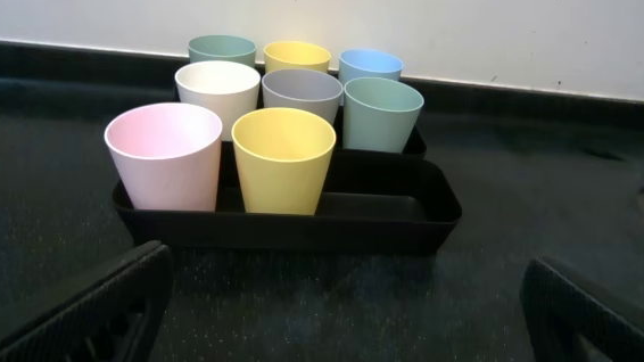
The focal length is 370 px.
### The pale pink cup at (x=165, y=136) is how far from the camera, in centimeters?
Approximately 29.1 cm.

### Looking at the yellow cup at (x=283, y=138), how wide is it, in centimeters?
Approximately 6.6 cm.

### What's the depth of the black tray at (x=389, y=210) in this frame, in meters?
Approximately 0.358 m.

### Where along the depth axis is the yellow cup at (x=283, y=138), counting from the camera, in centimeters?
Approximately 32.0 cm.

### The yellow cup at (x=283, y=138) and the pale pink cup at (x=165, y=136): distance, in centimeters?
Approximately 9.5 cm.

